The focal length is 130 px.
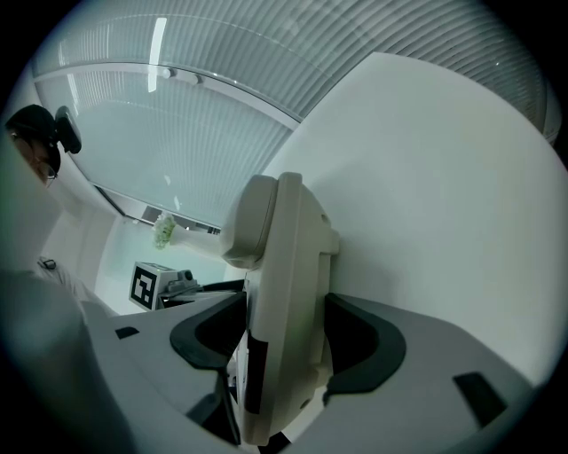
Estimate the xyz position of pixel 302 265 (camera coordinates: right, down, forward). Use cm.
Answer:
(1.0, 2.1, 7.1)

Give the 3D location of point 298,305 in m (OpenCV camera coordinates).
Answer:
(0.008, 0.043, 0.066)

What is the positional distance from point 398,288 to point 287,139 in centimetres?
47.3

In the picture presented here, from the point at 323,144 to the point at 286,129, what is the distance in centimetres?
26.1

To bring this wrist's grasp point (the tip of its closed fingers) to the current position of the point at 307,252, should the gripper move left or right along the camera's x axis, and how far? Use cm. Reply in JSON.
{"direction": "right", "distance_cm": 2.0}

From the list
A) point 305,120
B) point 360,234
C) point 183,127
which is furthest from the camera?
point 183,127

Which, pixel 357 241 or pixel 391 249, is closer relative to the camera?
pixel 391 249

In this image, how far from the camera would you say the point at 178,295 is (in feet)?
0.515

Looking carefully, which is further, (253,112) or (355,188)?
(253,112)

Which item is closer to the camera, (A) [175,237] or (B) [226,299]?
(B) [226,299]

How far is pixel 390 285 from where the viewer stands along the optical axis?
0.227 ft

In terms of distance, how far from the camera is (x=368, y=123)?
11.4 cm

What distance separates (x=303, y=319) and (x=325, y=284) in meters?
0.029

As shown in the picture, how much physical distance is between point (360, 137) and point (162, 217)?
1.543 ft

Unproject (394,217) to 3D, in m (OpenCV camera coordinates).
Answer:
(0.078, -0.006, 0.079)

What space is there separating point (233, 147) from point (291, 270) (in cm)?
50.9

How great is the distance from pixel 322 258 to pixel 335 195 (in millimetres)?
84

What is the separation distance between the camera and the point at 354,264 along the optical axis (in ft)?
0.326

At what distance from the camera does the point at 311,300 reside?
7.1 centimetres

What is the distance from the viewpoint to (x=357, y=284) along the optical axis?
92 mm

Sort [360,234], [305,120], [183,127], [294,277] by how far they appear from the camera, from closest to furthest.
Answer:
[294,277], [360,234], [305,120], [183,127]

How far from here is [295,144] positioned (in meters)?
0.296

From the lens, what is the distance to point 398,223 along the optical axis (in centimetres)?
7.6

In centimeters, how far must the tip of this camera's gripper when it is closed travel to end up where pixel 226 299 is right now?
4.6

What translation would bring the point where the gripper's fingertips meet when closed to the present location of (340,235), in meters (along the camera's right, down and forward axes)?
(0.060, -0.044, 0.015)

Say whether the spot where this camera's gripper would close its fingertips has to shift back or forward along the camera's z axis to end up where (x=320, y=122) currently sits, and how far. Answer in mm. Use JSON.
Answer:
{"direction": "forward", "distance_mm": 107}

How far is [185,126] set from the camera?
330 millimetres
